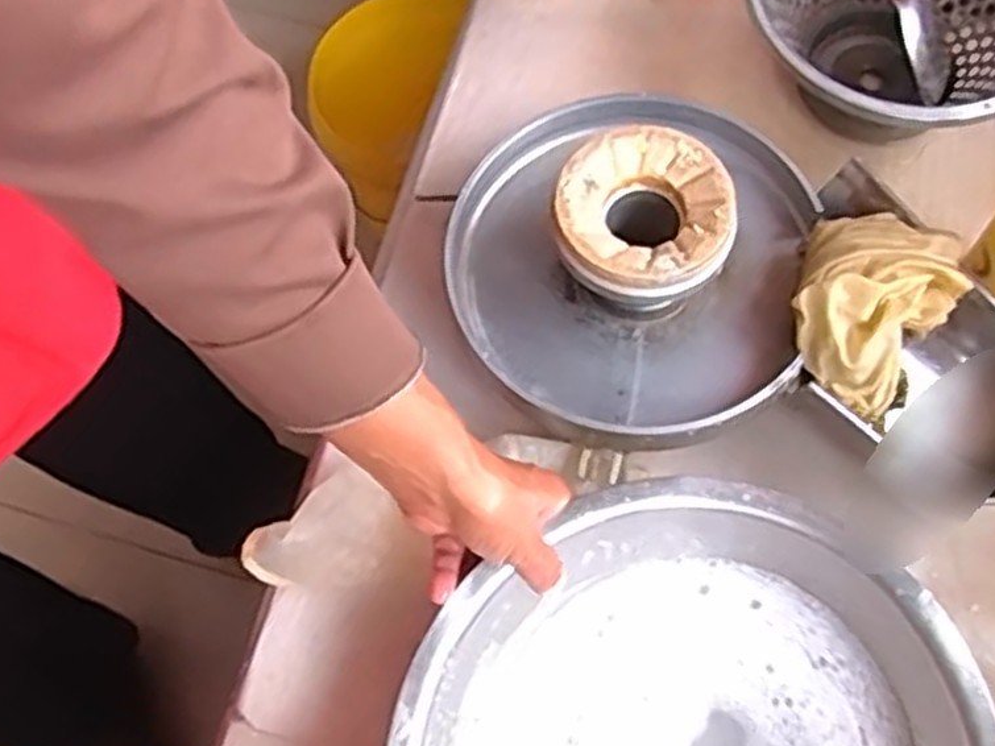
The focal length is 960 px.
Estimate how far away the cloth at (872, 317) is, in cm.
59.8
